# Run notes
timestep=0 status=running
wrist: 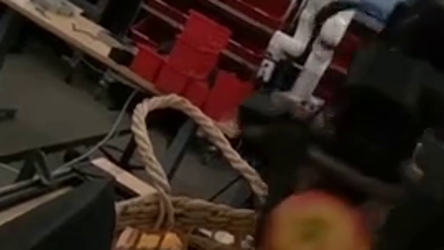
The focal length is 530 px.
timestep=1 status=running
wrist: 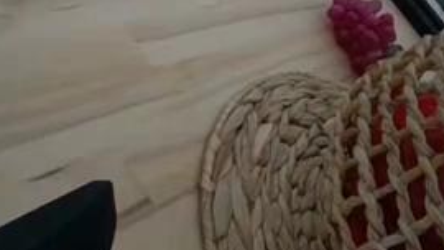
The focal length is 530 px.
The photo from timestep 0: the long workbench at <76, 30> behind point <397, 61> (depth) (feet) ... 7
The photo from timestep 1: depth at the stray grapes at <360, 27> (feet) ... 2
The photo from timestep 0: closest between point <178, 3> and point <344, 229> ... point <344, 229>
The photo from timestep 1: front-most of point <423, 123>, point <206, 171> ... point <423, 123>
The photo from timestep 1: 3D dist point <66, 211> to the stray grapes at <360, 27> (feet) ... 2
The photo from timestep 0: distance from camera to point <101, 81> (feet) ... 15
